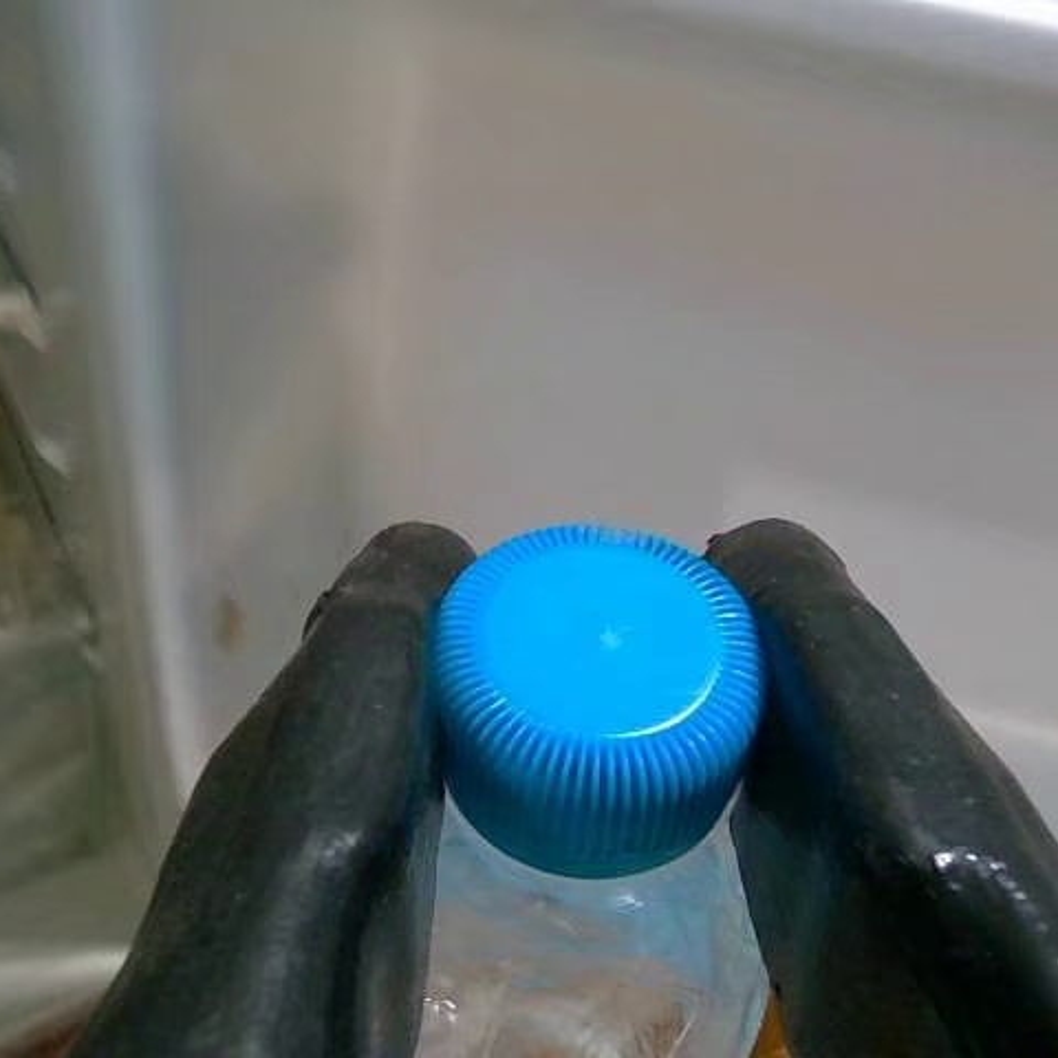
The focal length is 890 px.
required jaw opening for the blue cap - 2.6 cm
